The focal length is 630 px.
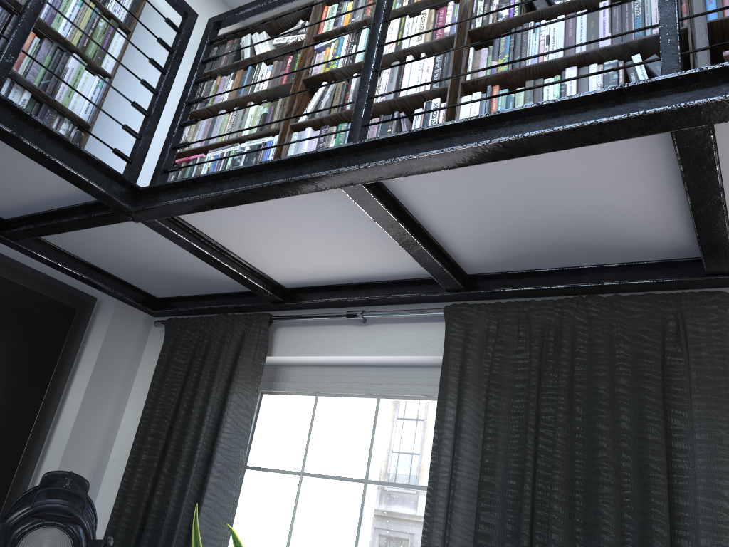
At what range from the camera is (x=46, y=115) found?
106 inches

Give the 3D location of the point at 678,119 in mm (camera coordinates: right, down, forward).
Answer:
(669, -274, 1343)

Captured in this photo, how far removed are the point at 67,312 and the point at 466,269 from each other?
6.56 feet

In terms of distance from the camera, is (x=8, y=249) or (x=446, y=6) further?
(x=446, y=6)

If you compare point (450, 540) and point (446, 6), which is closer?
point (450, 540)

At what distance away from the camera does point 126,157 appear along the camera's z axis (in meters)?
2.24

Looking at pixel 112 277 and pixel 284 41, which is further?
pixel 284 41

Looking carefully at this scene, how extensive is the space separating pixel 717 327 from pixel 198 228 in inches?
71.4

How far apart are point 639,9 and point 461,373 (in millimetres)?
1500

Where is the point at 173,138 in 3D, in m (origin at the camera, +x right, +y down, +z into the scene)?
(-0.71, -0.41, 2.33)

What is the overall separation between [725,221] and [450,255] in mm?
900

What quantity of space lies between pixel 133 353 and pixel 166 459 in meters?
0.74

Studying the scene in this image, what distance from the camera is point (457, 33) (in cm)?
276

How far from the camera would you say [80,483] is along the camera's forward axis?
2.17 m

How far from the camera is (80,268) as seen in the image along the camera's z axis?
3006 mm

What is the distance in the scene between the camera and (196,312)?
10.5 feet

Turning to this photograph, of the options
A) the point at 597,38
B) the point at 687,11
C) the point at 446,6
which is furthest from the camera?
the point at 446,6

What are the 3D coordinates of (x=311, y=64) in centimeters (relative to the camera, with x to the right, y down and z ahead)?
(-27, -95, 326)

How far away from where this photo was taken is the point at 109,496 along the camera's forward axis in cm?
298

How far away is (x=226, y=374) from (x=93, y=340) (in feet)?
2.77

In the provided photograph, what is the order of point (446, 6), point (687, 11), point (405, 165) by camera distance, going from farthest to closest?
point (446, 6)
point (687, 11)
point (405, 165)

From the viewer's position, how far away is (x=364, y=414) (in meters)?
2.65

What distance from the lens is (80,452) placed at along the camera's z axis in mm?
2974
